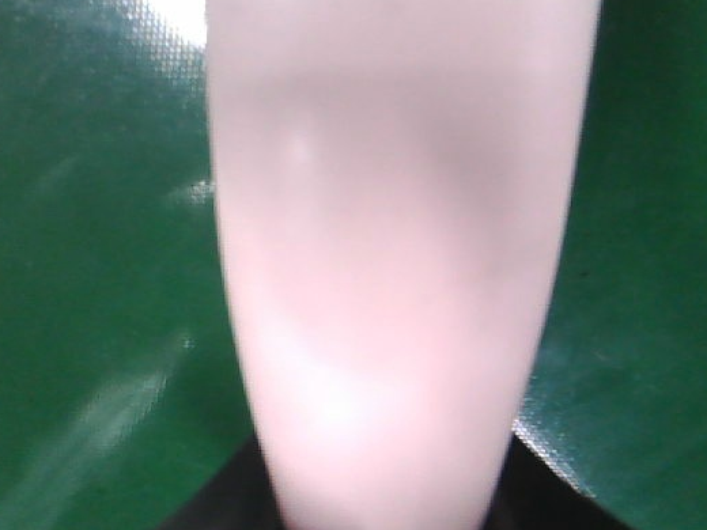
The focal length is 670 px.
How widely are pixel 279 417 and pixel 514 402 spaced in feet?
0.101

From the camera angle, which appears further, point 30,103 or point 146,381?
point 146,381

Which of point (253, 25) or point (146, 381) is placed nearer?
point (253, 25)

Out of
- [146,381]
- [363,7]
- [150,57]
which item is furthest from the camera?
[146,381]

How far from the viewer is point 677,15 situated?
119 mm

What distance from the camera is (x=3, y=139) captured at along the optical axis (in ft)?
0.449

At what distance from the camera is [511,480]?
82 mm

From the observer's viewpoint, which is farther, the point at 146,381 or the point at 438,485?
the point at 146,381

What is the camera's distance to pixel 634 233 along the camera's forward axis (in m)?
0.135

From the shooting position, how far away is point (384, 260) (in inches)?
2.89

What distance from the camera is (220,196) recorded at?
80 millimetres

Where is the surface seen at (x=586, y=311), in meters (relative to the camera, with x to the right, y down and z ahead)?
(0.050, 0.010, 0.142)

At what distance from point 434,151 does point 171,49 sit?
76 millimetres

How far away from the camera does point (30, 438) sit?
0.165 m

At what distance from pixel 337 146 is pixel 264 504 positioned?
1.66 inches

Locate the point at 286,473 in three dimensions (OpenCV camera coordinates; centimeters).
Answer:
(-0.8, 2.6, 8.5)

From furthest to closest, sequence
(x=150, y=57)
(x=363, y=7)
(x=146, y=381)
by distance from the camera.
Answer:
(x=146, y=381) > (x=150, y=57) > (x=363, y=7)

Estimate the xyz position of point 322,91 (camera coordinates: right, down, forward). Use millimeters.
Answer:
(-3, -18, 69)

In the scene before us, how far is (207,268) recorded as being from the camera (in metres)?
0.145

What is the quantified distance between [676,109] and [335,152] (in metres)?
0.085

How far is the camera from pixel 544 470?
8.5 centimetres

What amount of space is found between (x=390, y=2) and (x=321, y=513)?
0.199 ft

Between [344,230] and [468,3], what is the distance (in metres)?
0.026
